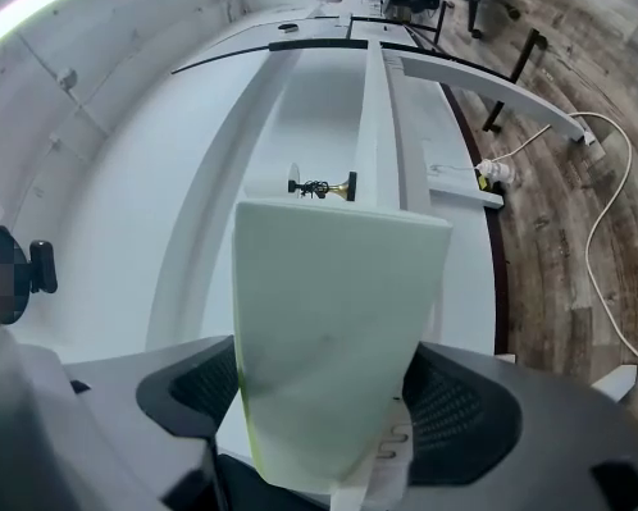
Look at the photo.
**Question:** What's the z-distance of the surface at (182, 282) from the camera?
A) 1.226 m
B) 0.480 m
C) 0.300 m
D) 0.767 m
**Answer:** D)

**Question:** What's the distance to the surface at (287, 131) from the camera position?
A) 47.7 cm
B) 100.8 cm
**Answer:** B)

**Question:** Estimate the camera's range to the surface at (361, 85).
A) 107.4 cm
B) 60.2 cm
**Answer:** A)

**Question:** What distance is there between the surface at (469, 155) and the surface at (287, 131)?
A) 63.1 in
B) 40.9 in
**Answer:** B)

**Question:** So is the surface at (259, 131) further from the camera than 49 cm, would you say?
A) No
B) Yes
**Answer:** B)

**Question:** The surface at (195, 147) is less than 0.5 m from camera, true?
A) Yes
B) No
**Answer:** B)

